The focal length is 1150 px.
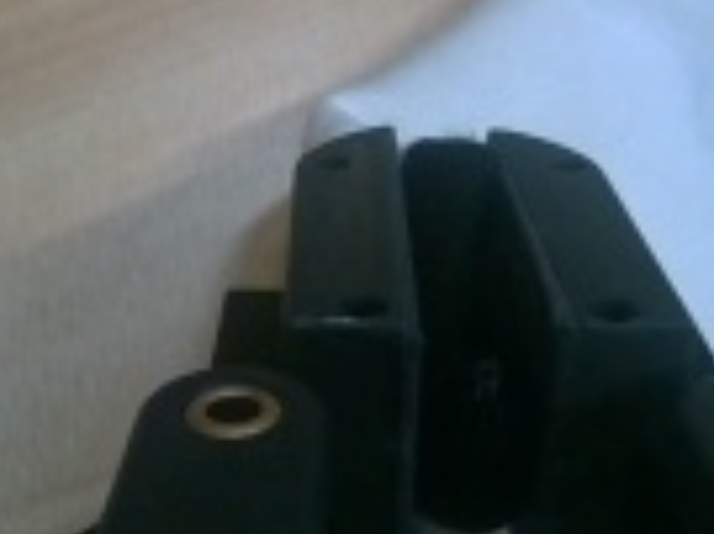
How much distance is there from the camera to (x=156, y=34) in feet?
0.460

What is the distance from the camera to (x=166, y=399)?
0.071 meters

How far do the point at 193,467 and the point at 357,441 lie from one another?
15 mm

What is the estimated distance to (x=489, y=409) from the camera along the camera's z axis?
0.295ft

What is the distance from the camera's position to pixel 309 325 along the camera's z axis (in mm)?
76

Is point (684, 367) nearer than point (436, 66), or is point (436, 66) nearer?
point (684, 367)

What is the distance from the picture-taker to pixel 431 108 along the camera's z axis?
0.406 feet

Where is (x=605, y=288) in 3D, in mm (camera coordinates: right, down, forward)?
(17, 1, 79)

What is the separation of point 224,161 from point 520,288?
0.060 metres

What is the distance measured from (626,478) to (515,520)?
1.2 centimetres

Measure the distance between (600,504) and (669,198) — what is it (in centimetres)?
6.2

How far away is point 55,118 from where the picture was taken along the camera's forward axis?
13.0 cm

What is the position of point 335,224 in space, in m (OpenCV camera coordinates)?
(-0.002, -0.003, 0.089)

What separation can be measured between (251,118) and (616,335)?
7.5 centimetres

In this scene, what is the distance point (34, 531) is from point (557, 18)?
82 millimetres

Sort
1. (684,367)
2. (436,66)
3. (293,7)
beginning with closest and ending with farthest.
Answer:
(684,367)
(436,66)
(293,7)

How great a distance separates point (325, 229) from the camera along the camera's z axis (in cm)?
8.9

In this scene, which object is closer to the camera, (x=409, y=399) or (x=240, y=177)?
(x=409, y=399)

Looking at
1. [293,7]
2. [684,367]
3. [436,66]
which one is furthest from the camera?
[293,7]

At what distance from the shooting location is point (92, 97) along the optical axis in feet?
0.437

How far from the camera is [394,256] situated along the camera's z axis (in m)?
0.084

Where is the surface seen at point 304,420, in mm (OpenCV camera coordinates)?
(-3, 9, 69)

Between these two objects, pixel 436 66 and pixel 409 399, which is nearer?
pixel 409 399
